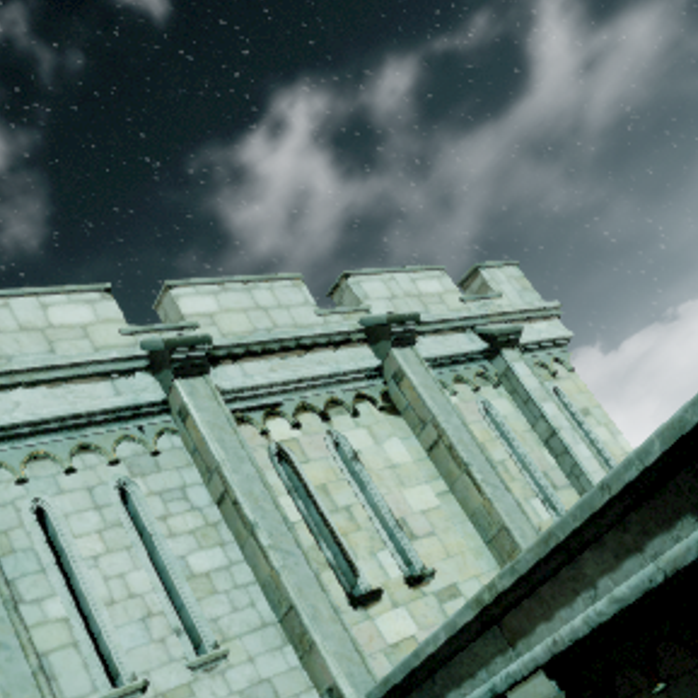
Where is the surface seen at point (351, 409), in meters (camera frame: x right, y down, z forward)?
(0.04, 0.97, 11.77)

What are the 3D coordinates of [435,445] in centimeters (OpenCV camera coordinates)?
(133, 152, 1168)

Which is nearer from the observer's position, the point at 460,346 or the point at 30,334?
the point at 30,334

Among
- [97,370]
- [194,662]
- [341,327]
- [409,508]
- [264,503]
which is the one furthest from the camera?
[341,327]

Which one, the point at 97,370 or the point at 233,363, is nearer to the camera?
the point at 97,370

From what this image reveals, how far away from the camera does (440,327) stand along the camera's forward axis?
13655mm

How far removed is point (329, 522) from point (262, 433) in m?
1.59

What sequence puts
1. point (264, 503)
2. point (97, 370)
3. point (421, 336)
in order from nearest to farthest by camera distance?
point (264, 503) < point (97, 370) < point (421, 336)

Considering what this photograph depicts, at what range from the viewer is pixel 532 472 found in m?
12.6

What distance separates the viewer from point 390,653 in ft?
29.7

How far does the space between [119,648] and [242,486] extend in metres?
2.37

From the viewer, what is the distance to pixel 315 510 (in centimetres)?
1028

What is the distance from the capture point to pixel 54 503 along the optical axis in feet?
29.0

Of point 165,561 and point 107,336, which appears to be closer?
point 165,561

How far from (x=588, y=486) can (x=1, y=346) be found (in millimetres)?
8852

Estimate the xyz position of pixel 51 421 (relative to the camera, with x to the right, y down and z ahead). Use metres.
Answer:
(-3.50, 0.93, 9.38)

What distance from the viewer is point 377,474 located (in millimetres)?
11144

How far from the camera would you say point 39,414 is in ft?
30.6

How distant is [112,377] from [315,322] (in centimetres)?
352

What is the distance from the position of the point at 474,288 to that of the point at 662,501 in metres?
10.9

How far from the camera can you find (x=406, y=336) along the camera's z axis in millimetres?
12431

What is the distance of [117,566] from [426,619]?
12.9 feet

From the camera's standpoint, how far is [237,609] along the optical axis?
8.73 m
